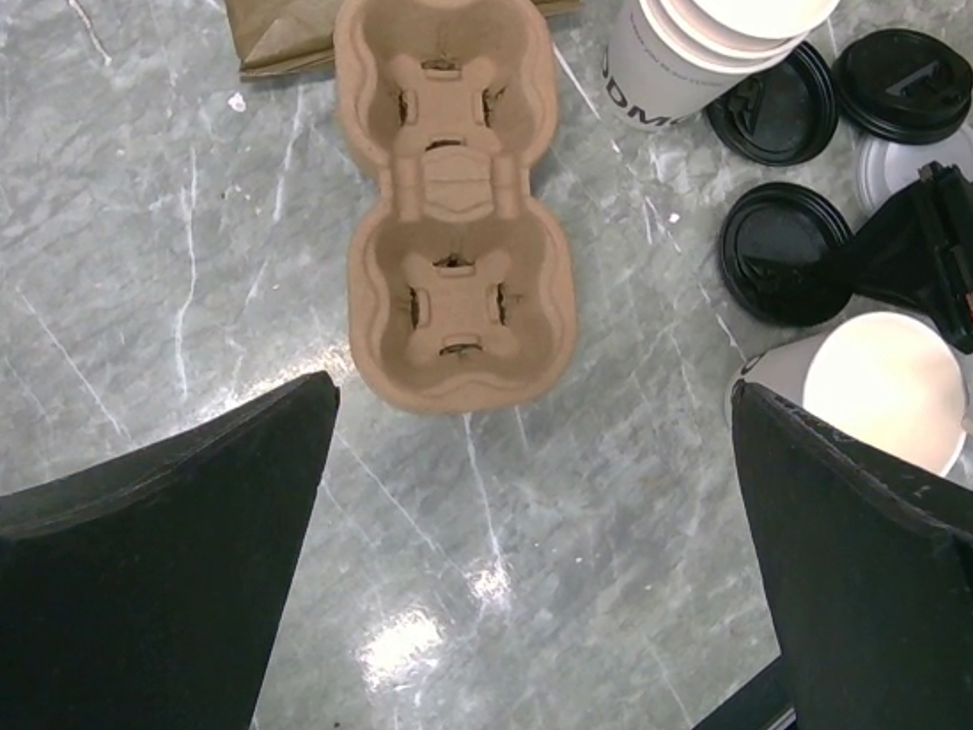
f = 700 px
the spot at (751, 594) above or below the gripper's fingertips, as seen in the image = below
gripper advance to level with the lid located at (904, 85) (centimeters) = 31
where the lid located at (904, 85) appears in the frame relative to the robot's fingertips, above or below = above
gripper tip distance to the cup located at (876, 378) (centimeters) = 24
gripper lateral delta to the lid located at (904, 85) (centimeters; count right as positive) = 22
